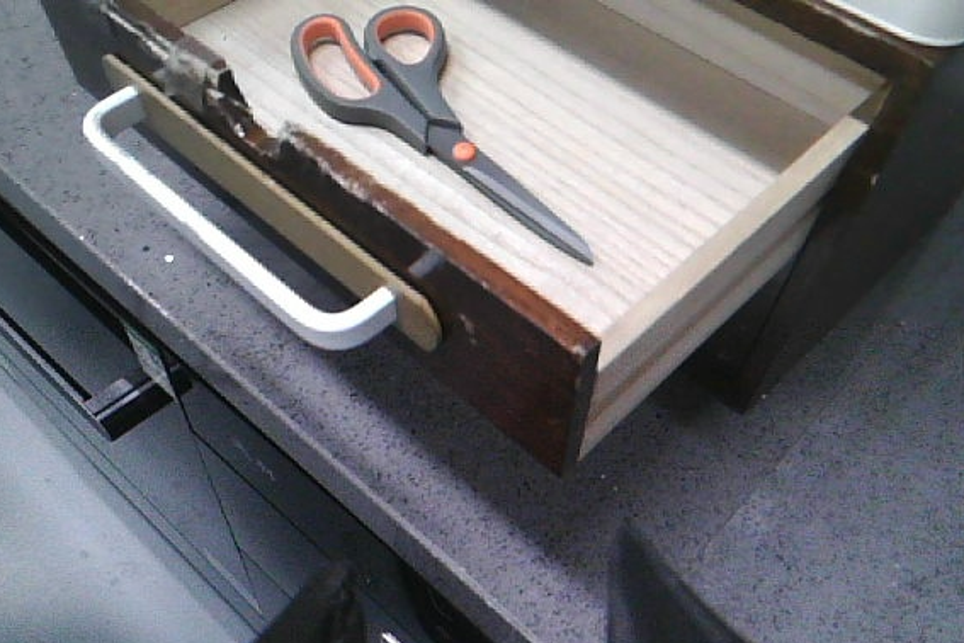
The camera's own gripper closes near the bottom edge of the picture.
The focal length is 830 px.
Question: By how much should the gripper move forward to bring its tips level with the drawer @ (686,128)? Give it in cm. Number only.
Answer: 30.6

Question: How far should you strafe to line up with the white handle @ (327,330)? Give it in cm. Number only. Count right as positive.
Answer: -5.3

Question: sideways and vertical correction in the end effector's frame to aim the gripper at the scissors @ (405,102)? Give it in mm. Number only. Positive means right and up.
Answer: -36, 58

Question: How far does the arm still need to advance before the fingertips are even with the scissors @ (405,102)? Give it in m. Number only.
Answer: 0.304

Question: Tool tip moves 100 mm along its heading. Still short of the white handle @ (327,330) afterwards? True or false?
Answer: true

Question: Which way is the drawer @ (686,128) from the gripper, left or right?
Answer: right

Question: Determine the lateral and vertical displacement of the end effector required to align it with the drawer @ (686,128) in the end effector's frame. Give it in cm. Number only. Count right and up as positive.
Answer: 9.2, 4.7

